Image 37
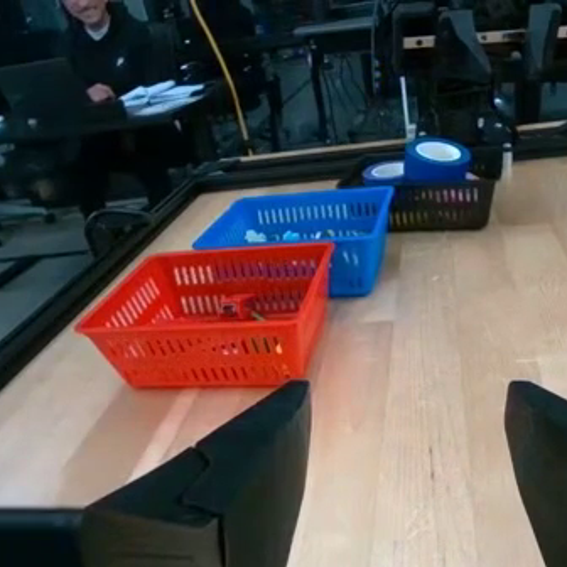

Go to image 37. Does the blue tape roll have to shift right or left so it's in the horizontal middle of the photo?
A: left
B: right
A

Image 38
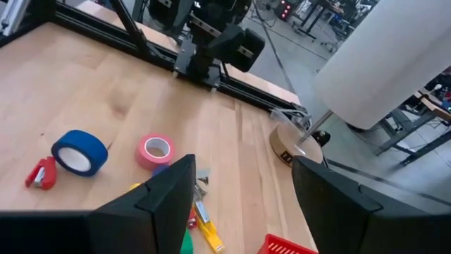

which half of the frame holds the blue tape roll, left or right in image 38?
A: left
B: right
A

